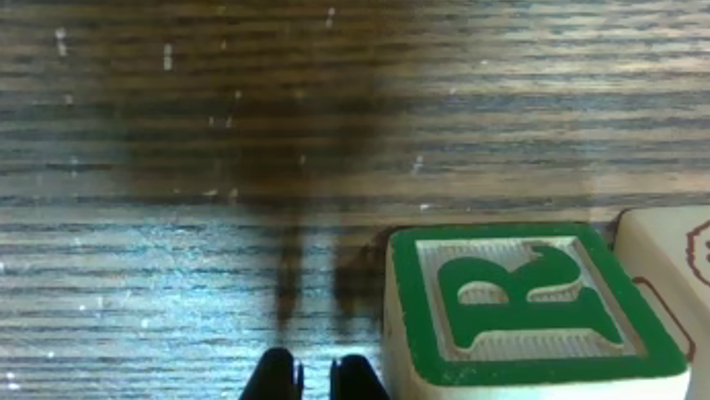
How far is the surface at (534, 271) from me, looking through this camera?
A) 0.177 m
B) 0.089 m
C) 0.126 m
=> B)
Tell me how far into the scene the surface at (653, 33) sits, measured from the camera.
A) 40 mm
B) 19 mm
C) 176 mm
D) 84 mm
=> D)
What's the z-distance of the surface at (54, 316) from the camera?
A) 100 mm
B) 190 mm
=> A)
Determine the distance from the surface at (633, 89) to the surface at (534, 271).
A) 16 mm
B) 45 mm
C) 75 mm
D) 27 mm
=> D)
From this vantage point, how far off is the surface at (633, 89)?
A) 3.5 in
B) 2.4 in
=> A)
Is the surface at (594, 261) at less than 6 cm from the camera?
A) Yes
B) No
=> B)
